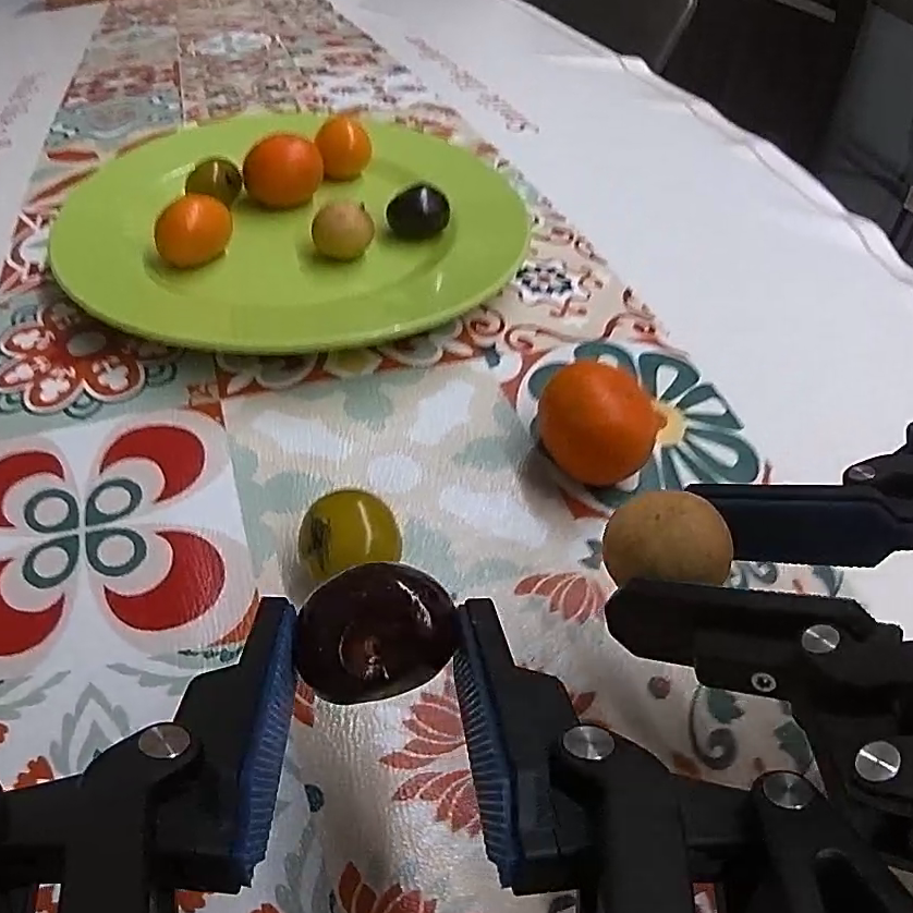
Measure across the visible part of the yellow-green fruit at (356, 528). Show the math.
Real span: about 2.7 cm
Opposite edges: (296, 544), (395, 518)
Span in pixels = sqrt((395 - 296)^2 + (544 - 518)^2) = 102 px
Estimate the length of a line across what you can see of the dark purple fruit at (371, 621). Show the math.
Real span: about 2.4 cm
Opposite edges: (354, 567), (395, 696)
Span in pixels = sqrt((395 - 354)^2 + (696 - 567)^2) = 135 px
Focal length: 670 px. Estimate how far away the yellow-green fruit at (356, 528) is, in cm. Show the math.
Distance from the camera = focal length * real span / span in pixels = 670 * 2.7 / 102 = 17.7 cm
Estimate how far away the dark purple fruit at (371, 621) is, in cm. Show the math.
Distance from the camera = focal length * real span / span in pixels = 670 * 2.4 / 135 = 11.9 cm
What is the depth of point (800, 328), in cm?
29.0
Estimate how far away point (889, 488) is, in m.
0.119
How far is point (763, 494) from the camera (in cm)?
13.3
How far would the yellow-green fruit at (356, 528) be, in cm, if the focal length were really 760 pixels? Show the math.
Distance from the camera = focal length * real span / span in pixels = 760 * 2.7 / 102 = 20.1 cm
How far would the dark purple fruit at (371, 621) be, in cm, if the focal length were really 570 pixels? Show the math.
Distance from the camera = focal length * real span / span in pixels = 570 * 2.4 / 135 = 10.1 cm
